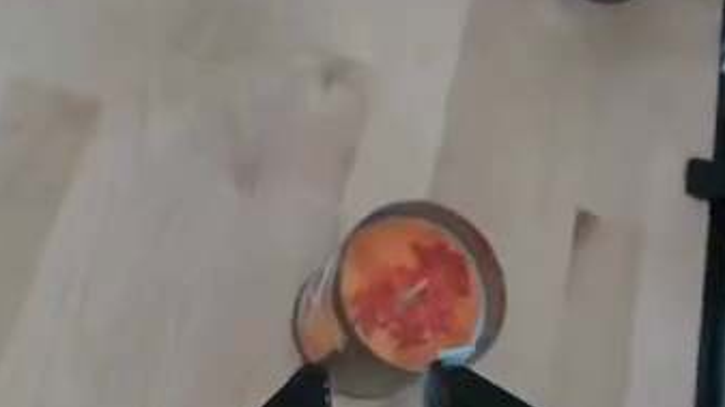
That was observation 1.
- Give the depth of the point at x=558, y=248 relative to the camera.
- About 43.3 centimeters
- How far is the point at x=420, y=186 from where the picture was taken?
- About 42.0 centimeters
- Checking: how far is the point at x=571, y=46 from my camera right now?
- About 49.4 centimeters
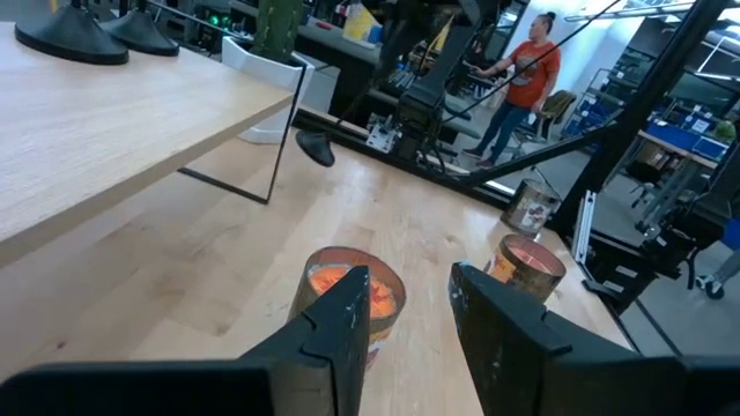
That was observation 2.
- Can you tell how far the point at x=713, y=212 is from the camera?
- About 74.5 centimeters
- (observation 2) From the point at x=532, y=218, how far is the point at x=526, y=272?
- About 34.0 centimeters
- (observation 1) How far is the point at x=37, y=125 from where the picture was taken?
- About 36.4 centimeters
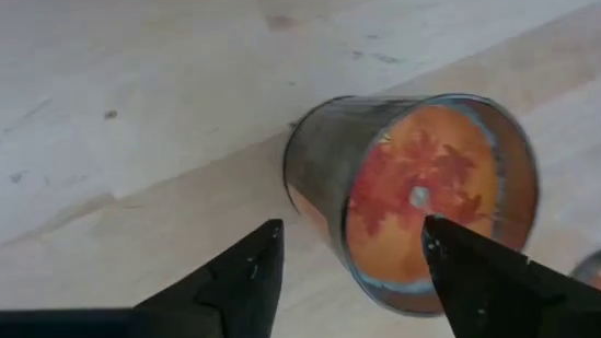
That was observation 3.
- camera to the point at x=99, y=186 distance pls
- About 16.9 centimeters
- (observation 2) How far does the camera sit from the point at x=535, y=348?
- About 6.1 centimeters
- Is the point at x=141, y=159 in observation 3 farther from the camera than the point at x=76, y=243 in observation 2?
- No
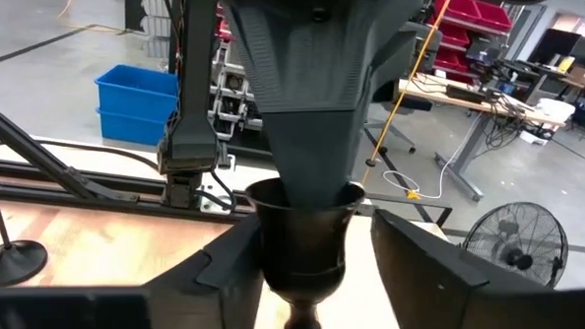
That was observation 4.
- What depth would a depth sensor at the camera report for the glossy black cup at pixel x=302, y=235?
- About 8.3 centimeters
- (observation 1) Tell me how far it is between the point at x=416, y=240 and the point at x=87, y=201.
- About 17.6 centimeters
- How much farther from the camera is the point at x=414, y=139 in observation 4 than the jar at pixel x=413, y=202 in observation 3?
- 337.4 centimeters
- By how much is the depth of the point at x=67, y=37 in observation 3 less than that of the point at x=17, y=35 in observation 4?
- 307.3 centimeters
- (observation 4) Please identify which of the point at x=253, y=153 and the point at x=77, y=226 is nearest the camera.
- The point at x=77, y=226
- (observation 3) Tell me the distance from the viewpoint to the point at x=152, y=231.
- About 17.9 centimeters
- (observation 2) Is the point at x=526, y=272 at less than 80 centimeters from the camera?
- Yes
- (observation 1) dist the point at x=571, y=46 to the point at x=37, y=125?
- About 34.6 centimeters
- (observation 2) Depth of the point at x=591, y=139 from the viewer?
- About 72.2 centimeters
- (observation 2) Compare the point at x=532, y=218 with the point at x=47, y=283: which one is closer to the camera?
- The point at x=47, y=283
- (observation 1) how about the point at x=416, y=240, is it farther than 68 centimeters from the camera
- No
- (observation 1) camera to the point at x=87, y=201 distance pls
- About 35.7 centimeters
